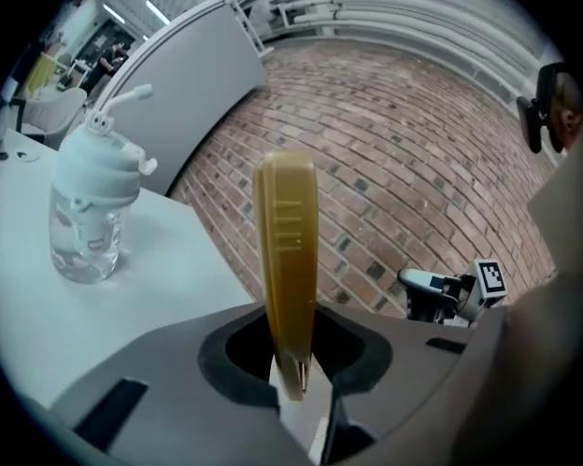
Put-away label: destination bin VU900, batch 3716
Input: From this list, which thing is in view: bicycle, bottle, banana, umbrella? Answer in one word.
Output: Bottle
Input: From this vantage point, how far off is the brick wall at 391,162 in cm? Number only.
Output: 36.8
Input: Which is farther out, the point at 287,246 or the spot at 365,243?
Output: spot at 365,243
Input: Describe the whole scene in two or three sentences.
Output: A gripper holds an upright, yellowish object in the middle of the view. To the left, a clear bottle with a pale blue top stands on a white desk. Behind are a brick wall with white pipes and, at the upper left, part of a room with a chair.
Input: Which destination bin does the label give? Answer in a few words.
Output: Bin VU900
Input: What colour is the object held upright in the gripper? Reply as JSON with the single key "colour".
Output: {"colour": "yellow"}
Input: Which sits closer to the camera, the spot at 263,185 or the spot at 331,225, in this frame?
Output: spot at 263,185
